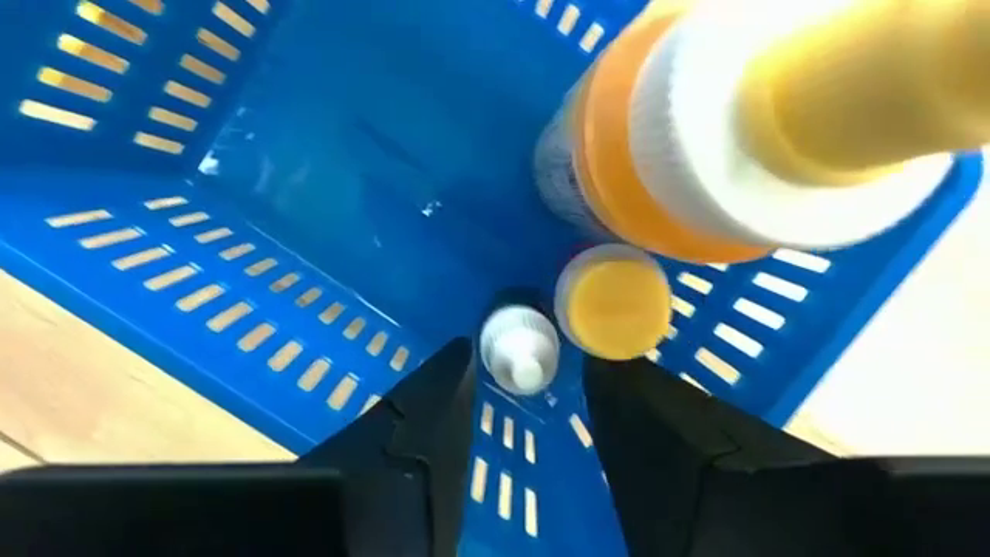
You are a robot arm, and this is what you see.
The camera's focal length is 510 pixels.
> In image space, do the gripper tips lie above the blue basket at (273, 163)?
No.
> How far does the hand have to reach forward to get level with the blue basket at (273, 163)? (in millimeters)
About 44 mm.
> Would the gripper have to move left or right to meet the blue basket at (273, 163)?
Left, I think.
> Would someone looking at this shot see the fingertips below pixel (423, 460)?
No.
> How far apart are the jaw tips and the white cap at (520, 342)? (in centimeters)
Estimated at 1.1 cm.
